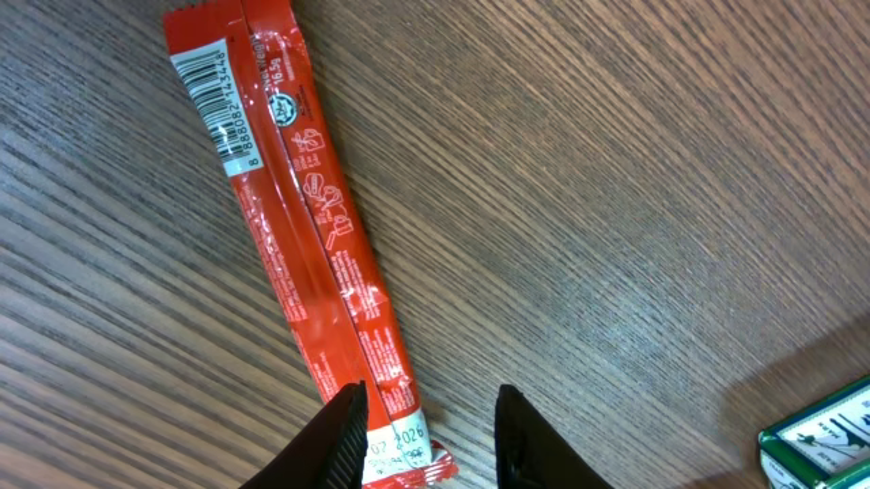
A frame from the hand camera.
With image x growing to the right, if the target is the red pack and the gripper is at the green snack packet at (813, 447), is the error (target x minus gripper x) positive or negative? -> negative
A scanner reads this picture one horizontal line at a time, beginning with the bottom line. Which of the green snack packet at (813, 447) or the red pack does it reach first? -> the green snack packet
With col = int(2 * x / width), which index would the green snack packet at (813, 447) get, column 1 or column 0? -> column 1
Would the red pack have a bigger row number than the green snack packet at (813, 447) in an image array where row 0 is the top? -> no
To line up the gripper with the red pack, which way, left or right, should the red pack be moved in the camera's view? -> right
In 'the green snack packet at (813, 447) is ___ the camera than the red pack', which phrase, farther from or closer to, would make the sentence right? -> farther from
